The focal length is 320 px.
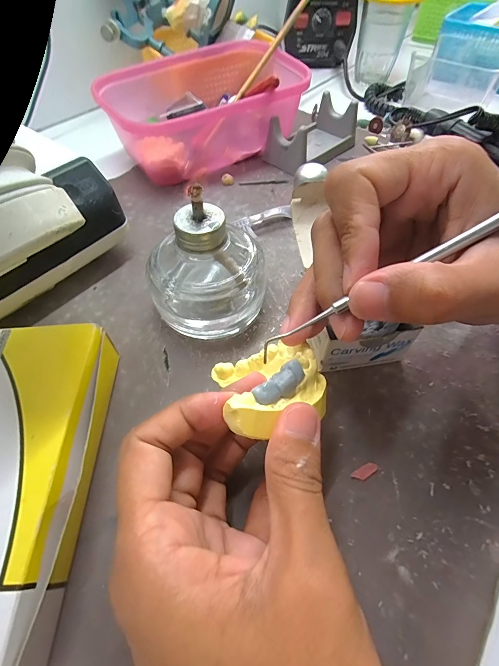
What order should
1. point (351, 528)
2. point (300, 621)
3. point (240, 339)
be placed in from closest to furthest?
1. point (300, 621)
2. point (351, 528)
3. point (240, 339)

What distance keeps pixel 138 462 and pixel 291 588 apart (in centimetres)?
6.2

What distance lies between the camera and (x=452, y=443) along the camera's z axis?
0.17 meters

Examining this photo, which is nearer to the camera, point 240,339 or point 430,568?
point 430,568

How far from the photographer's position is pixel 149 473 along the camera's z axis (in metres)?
0.11

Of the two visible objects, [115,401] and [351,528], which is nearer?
[351,528]

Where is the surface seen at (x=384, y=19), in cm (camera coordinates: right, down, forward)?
(17.9, -41.5, 43.1)

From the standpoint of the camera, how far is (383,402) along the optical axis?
0.618 ft

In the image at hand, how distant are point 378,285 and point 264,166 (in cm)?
27.7

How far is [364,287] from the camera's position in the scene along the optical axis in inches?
4.53

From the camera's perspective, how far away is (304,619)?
0.263 ft

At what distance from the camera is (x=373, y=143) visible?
13.89 inches

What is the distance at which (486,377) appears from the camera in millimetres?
195

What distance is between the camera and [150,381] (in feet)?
0.65

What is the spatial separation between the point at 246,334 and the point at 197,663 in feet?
0.52

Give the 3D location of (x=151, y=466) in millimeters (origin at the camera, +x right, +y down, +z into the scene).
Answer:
(-35, 47, 114)

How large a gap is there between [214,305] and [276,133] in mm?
222

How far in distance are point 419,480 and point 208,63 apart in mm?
432

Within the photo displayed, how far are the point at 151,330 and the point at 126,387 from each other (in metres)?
0.04

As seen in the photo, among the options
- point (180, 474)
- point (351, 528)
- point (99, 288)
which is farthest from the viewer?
point (99, 288)

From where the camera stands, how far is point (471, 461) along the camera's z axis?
0.17m

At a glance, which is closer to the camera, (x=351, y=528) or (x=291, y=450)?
(x=291, y=450)

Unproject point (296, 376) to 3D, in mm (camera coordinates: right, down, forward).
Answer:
(19, 18, 134)
